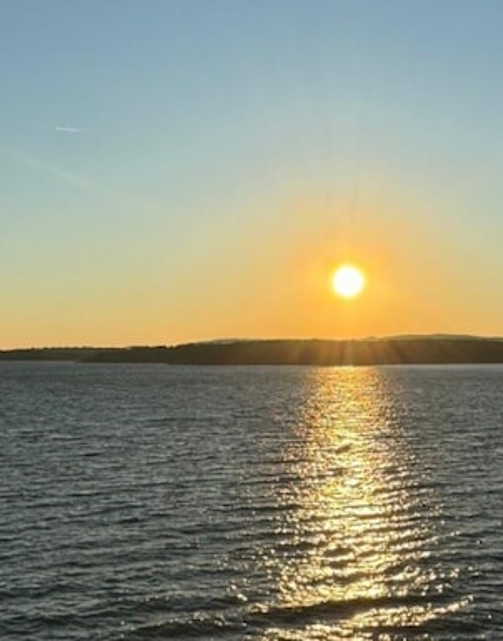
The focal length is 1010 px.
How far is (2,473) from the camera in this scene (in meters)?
79.1

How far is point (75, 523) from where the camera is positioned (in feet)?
189

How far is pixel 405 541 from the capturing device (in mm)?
52753

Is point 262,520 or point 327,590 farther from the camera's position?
point 262,520

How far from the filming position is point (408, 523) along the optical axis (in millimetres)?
57935

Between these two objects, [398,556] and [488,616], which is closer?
[488,616]

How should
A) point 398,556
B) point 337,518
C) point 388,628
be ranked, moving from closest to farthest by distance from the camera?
point 388,628, point 398,556, point 337,518

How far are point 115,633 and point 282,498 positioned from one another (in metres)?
31.2

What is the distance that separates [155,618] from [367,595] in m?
9.20

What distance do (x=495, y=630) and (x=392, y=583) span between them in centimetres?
766

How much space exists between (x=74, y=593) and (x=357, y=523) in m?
20.2

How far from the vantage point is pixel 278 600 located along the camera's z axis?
41.3 meters

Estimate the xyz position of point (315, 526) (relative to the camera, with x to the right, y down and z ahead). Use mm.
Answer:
(3593, 11747, 56561)

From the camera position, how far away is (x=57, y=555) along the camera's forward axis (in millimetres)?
49404

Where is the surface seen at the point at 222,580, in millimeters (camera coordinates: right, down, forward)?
(-1346, 11629, 44580)

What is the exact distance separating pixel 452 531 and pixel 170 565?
17.0 meters

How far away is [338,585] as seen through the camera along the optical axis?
4384 cm

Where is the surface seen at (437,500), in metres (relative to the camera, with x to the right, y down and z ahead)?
(12.38, 12.03, 66.11)

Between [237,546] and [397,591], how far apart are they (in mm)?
11327

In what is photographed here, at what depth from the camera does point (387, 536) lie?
177 ft

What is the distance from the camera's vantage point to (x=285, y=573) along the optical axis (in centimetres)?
4597

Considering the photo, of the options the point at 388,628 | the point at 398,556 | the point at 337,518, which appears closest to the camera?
the point at 388,628
